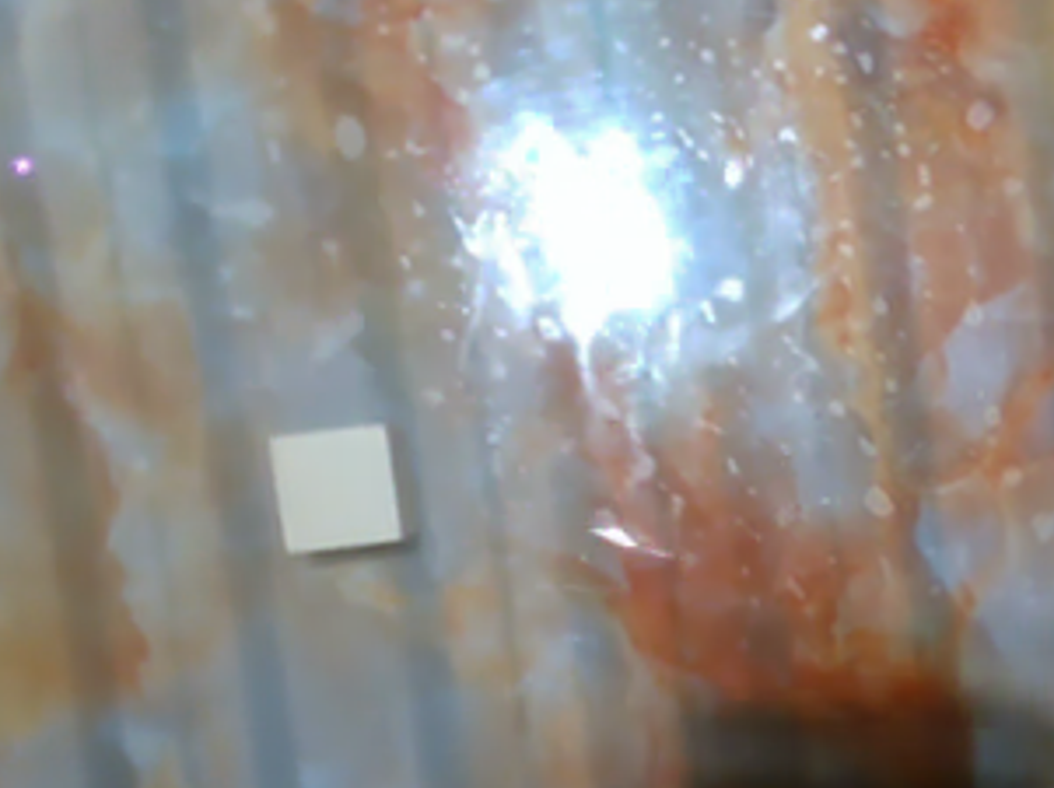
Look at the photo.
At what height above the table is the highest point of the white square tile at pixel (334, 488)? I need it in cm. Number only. 3.0
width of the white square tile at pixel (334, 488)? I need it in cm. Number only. 2.9
